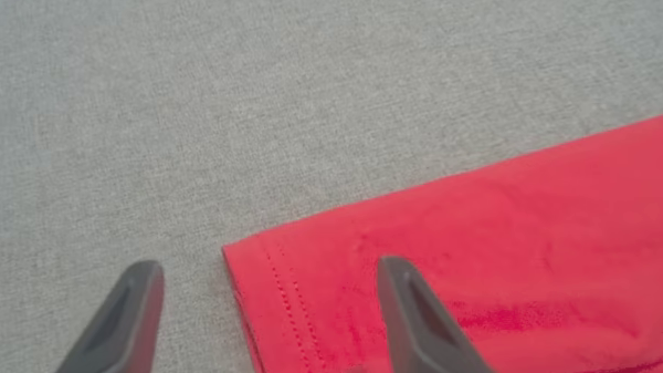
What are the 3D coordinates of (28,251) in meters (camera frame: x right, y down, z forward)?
(-0.115, 0.025, 0.196)

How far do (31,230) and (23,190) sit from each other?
0.070ft

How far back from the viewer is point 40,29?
27.8 centimetres

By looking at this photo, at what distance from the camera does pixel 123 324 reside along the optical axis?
0.274 feet

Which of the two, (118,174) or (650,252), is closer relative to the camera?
(650,252)

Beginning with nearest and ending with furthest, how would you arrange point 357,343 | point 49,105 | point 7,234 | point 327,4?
1. point 357,343
2. point 7,234
3. point 49,105
4. point 327,4

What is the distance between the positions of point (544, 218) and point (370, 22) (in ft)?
0.439

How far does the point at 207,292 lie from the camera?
0.621ft

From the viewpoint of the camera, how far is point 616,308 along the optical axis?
172 mm

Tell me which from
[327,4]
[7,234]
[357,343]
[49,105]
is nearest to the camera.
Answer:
[357,343]

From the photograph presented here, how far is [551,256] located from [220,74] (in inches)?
6.30

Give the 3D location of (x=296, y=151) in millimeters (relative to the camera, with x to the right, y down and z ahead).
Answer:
(-15, -14, 226)

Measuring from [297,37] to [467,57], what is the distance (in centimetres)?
8.1

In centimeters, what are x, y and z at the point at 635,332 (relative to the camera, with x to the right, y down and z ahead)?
(8.9, 4.3, 16.8)

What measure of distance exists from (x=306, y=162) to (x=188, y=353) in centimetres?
8.9

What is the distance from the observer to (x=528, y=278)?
18.4cm

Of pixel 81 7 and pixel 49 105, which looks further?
pixel 81 7

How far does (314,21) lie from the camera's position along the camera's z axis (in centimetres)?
27.7

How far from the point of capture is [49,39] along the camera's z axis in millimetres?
273

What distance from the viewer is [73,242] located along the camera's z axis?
0.652 feet

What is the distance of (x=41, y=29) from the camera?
27.8 cm

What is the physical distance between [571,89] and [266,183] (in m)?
0.142

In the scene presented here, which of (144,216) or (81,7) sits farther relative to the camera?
(81,7)
